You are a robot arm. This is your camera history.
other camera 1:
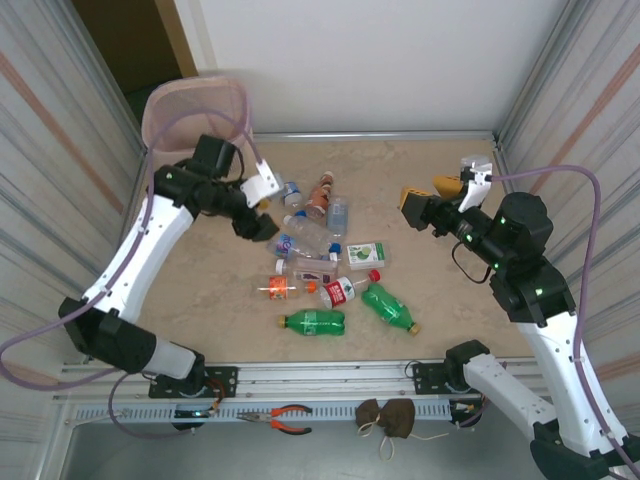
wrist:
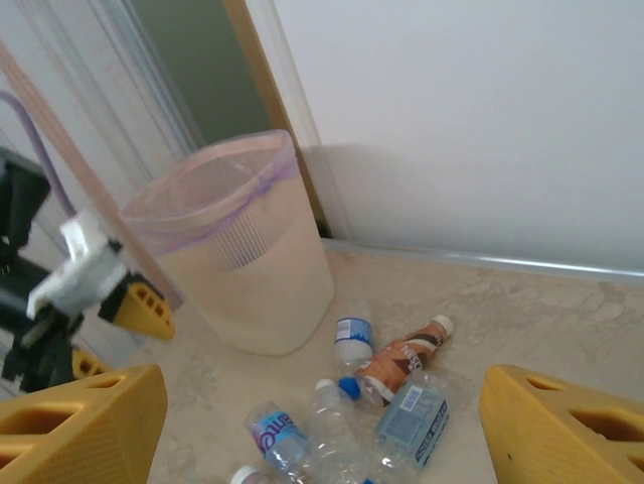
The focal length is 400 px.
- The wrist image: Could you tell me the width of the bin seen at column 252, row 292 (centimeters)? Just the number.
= 25.8
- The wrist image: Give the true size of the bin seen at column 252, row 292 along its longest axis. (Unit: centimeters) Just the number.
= 37.8
